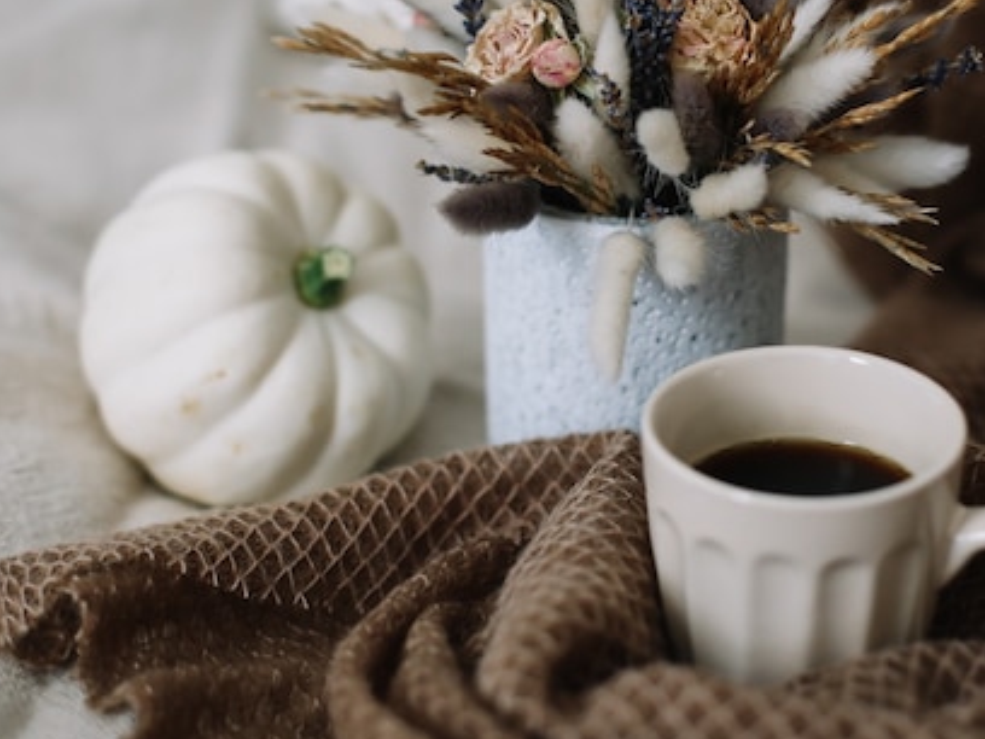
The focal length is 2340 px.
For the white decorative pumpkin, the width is 12 centimetres.
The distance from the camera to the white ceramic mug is 60 centimetres.
